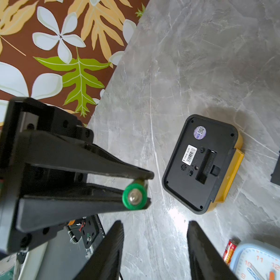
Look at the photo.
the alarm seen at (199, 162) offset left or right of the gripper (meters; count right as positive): 0.079
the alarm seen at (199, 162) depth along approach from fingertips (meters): 0.167
